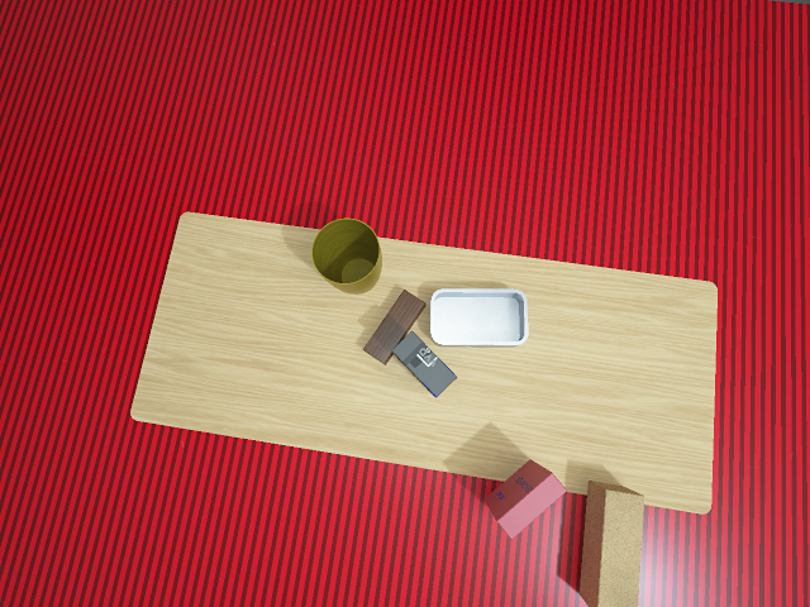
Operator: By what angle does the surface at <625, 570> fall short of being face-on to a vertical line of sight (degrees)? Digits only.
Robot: 0
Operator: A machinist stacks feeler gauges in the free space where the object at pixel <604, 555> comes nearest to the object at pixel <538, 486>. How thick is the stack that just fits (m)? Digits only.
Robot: 0.05
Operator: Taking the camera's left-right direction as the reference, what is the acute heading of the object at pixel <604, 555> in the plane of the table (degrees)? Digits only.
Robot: 81
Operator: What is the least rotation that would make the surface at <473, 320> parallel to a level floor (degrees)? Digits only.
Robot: 0
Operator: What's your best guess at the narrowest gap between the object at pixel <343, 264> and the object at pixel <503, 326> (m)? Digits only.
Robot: 0.06
